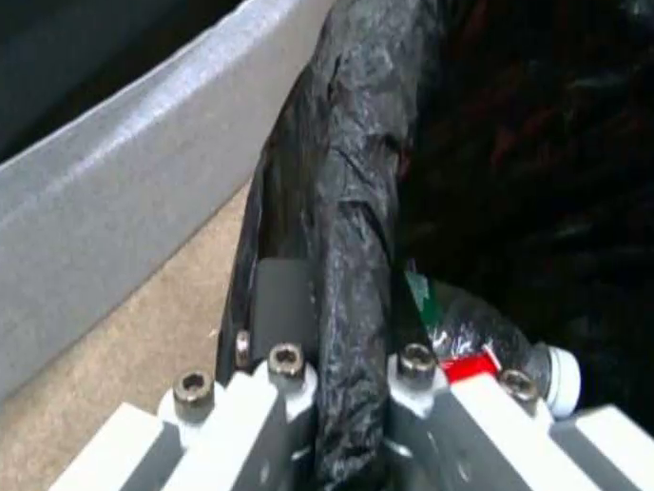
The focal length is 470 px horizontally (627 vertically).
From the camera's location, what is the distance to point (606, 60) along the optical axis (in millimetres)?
213

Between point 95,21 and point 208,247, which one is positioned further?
point 208,247

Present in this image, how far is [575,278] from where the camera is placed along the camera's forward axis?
269mm

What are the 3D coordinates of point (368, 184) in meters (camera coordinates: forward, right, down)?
(0.109, 0.009, -0.011)

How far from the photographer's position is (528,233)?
0.267 meters

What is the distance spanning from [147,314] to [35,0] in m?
0.288

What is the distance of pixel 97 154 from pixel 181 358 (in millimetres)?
198

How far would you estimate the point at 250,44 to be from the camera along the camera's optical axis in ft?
1.821

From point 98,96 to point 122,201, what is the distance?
85 mm

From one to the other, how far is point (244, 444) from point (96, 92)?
16.50 inches

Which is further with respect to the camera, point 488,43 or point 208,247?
point 208,247

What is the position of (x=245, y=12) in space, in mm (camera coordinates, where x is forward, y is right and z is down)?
(563, -100, -214)

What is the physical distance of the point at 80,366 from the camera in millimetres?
494

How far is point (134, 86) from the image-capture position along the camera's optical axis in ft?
1.491

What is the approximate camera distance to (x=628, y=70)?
0.214 metres

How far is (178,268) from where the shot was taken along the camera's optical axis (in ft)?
1.900

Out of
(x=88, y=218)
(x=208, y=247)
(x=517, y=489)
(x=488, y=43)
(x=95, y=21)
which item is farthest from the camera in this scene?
(x=208, y=247)

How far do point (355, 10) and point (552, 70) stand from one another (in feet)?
0.419

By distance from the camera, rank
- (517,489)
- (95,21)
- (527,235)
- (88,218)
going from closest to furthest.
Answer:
1. (517,489)
2. (527,235)
3. (95,21)
4. (88,218)

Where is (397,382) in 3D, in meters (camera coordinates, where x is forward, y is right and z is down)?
(0.102, 0.015, 0.022)

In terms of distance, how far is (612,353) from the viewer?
0.266 m

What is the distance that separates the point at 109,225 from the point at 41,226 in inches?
3.06

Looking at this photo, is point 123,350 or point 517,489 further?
point 123,350
